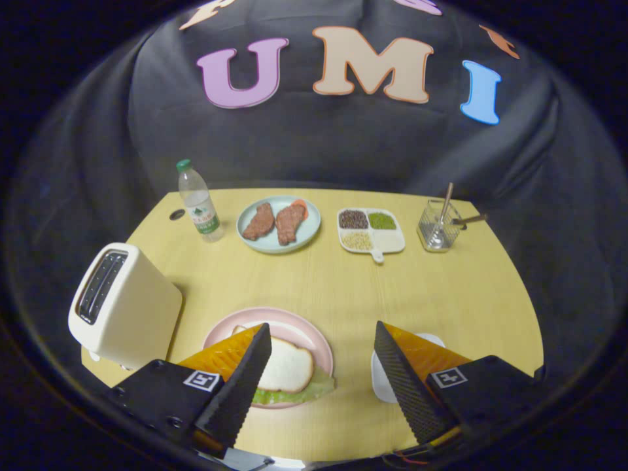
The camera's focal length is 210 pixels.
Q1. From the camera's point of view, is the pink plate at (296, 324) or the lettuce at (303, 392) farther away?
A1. I think the pink plate.

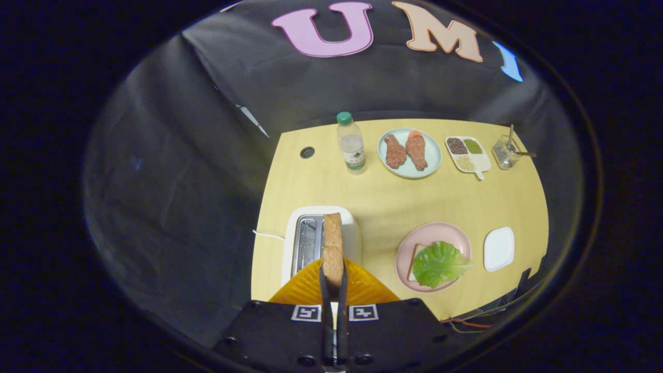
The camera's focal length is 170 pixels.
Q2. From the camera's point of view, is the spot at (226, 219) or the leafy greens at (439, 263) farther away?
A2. I think the spot at (226, 219).

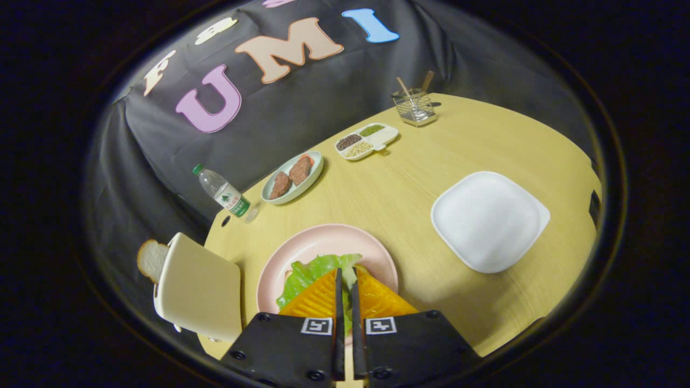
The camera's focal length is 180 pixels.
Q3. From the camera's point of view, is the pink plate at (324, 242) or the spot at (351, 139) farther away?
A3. I think the spot at (351, 139).

